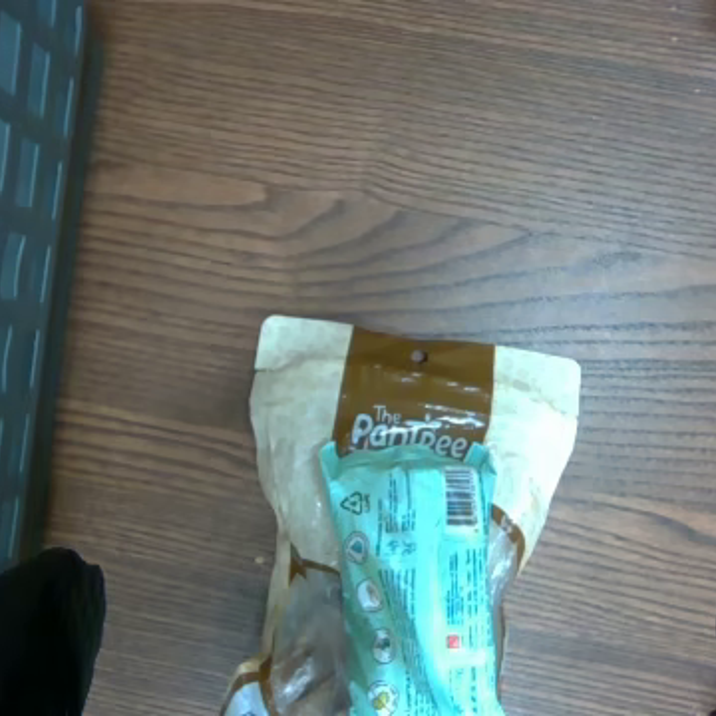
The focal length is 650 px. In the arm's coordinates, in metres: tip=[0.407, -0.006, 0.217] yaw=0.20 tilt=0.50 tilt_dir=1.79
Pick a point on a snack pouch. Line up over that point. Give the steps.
Snack pouch: pixel (418, 410)
Spot straight below the gripper: (404, 456)
Offset right in the image ≈ 0.007 m
Offset up in the image ≈ 0.019 m
Image right, in the arm's axes = (cos(yaw), sin(yaw)) = (cos(0.20), sin(0.20)) = (0.980, 0.199)
Image up, in the arm's axes = (-sin(yaw), cos(yaw)) = (-0.199, 0.980)
Move = offset right * image right + offset up * image up = 0.007 * (0.980, 0.199) + 0.019 * (-0.199, 0.980) = (0.003, 0.020) m
Target = tip + move = (0.407, -0.006) + (0.003, 0.020) = (0.410, 0.014) m
Distance to move = sqrt(0.003^2 + 0.020^2) = 0.02022 m
Already lined up (within 0.02 m)? 0.02022 >= 0.02, so no
